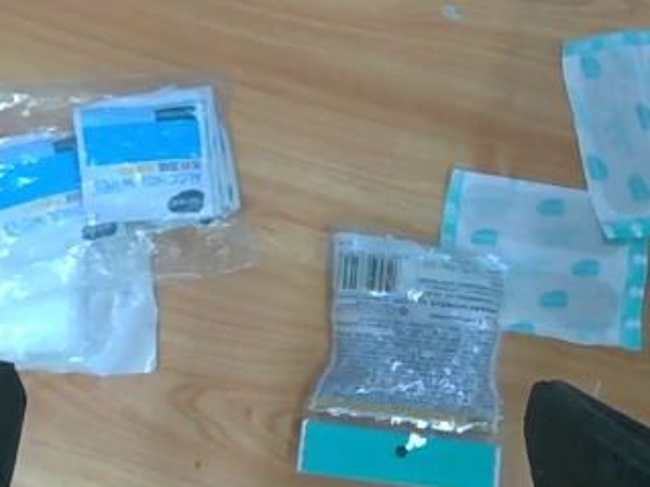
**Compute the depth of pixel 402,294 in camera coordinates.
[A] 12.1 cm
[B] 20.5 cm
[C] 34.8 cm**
C

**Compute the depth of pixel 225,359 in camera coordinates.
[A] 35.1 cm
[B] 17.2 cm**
A

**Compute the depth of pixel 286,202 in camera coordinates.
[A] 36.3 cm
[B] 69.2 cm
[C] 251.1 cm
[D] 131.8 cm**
A

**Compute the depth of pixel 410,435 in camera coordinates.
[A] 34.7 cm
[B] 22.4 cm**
A

